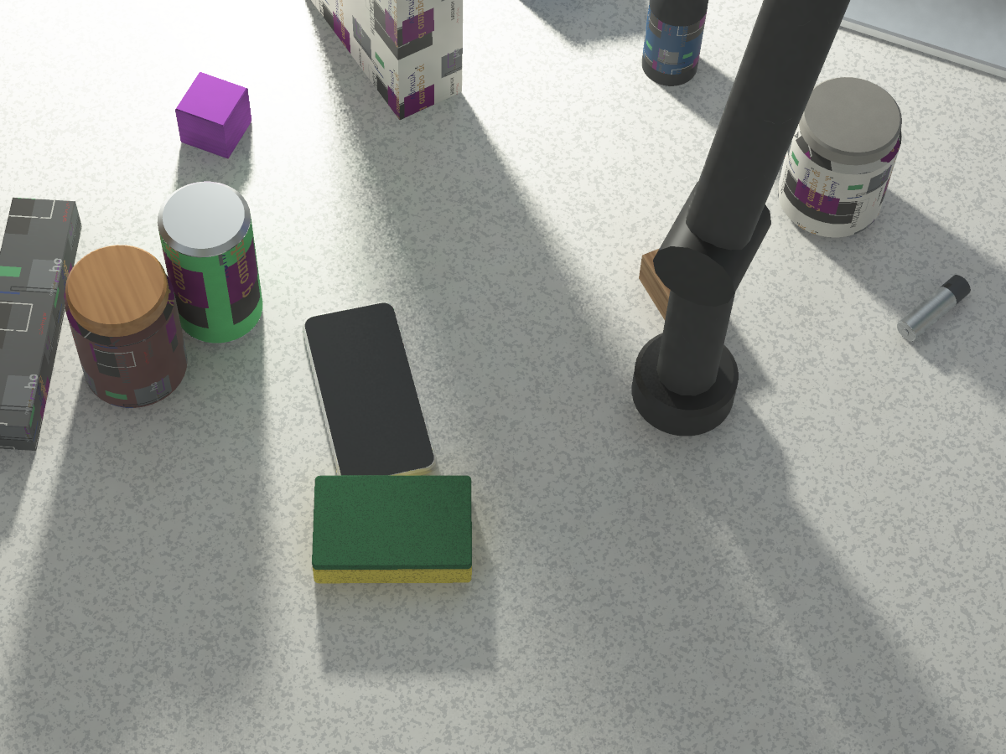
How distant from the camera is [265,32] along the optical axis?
1.673 m

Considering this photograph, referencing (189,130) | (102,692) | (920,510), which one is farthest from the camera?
(189,130)

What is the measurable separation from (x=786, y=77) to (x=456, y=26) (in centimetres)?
48.6

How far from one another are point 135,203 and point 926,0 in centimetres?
68.2

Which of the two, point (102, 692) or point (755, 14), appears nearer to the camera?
point (102, 692)

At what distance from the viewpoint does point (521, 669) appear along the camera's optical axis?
1.380 metres

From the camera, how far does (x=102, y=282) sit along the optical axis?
1404mm

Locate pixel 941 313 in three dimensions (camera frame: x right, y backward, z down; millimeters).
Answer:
(333, -1527, -48)

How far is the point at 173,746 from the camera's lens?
4.409ft

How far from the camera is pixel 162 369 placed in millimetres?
1447

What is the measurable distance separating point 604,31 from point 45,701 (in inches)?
28.42

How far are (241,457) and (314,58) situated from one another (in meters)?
0.380

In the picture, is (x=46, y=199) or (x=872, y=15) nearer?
(x=46, y=199)

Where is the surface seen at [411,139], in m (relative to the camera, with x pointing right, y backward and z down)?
(-0.074, -1.618, -0.192)

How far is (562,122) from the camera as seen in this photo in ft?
5.350

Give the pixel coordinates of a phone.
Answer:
[369, 392]

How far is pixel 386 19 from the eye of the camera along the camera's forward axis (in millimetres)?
1545

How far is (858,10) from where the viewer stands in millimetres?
1687
